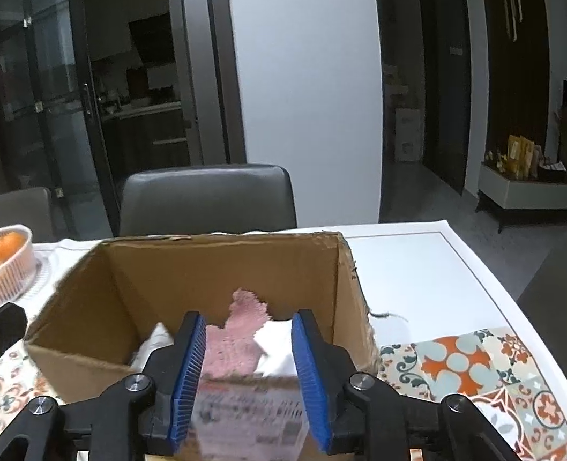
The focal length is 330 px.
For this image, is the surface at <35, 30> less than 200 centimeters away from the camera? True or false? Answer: true
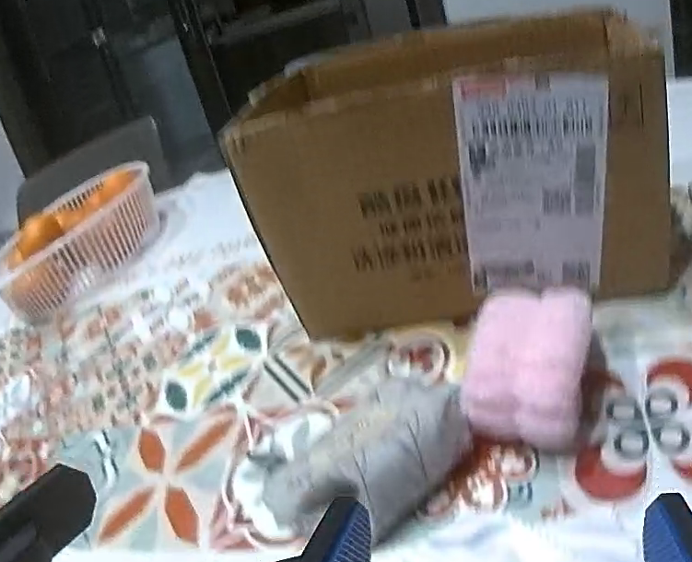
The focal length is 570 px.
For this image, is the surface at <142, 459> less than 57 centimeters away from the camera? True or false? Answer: true
